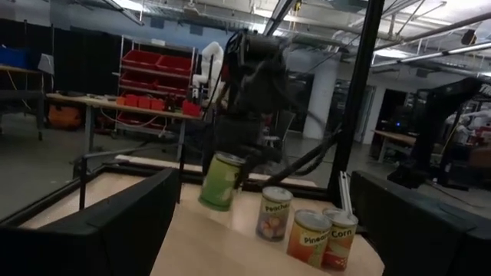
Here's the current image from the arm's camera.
gripper aperture needed for the can? (Unit: centimetres) Just the number. Answer: 5.4
